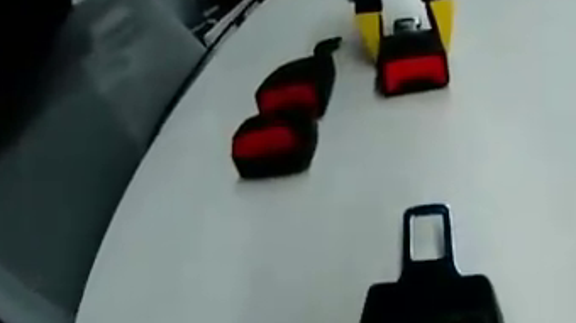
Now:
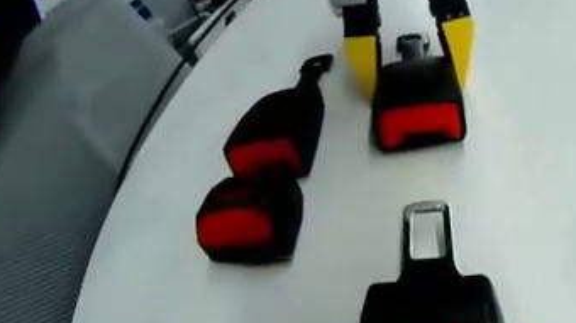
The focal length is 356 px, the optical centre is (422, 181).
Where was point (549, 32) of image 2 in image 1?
[525, 15]
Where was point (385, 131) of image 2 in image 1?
[387, 77]
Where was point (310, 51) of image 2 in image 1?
[323, 33]
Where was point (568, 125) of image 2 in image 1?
[534, 76]
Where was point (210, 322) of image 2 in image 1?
[236, 222]
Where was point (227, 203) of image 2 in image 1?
[260, 125]
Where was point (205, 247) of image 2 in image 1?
[238, 162]
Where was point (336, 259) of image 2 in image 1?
[345, 167]
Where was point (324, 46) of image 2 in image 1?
[333, 32]
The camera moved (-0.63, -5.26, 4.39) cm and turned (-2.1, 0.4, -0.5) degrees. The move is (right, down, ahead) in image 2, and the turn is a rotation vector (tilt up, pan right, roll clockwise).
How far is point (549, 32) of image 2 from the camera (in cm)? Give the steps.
Match in image 1: (525, 15)
Lens distortion: too large to triangulate
Depth ~ 28.8 cm
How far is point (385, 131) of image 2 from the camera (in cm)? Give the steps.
Match in image 1: (387, 77)
Lens distortion: small
With the camera's turn undone = (387, 77) rotated by (2.1, -0.4, 0.5) degrees = (385, 62)
Disparity in y = 62 - 131 = -69 px
Pixels from centre = 62 - 181 = -119 px
Depth = (focal length * move down - pixels from centre * move ahead) / disparity = (356 * (-5.26) - (-119) * 4.39) / (-69) = (-1872.56 - (-522.41)) / (-69) = -1350.15 / (-69) = 19.6 cm
